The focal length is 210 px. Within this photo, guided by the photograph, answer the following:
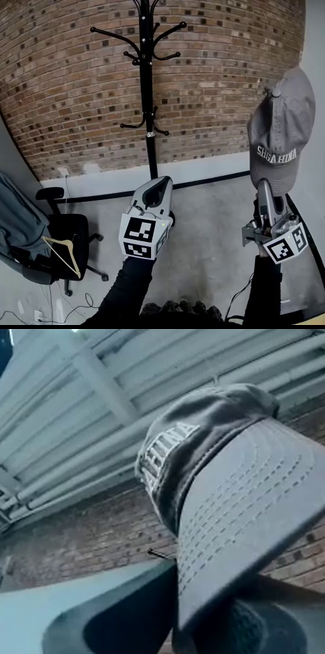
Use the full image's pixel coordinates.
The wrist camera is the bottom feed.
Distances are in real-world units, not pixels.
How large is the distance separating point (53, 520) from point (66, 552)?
2.004 ft

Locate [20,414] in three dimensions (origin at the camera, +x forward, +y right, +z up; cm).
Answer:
(178.1, -140.6, 68.8)

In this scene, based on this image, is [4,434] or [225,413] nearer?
[225,413]

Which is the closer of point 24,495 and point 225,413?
point 225,413

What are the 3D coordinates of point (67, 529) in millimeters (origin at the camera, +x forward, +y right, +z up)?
(2000, -913, -379)

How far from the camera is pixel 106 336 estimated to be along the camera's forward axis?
1.266 meters

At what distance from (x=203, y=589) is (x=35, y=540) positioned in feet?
8.727

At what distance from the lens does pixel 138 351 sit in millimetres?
1367

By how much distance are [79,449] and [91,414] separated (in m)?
0.459

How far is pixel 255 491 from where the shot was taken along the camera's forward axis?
8.5 centimetres

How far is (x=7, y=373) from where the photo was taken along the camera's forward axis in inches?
57.06

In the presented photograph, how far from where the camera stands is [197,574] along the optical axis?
0.302 feet

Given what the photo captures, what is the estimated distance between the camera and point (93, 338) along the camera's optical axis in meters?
1.219

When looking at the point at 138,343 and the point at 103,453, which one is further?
the point at 103,453

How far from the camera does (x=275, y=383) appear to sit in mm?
1146

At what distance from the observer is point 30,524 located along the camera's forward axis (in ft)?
8.434

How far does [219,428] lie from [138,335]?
5.273 ft
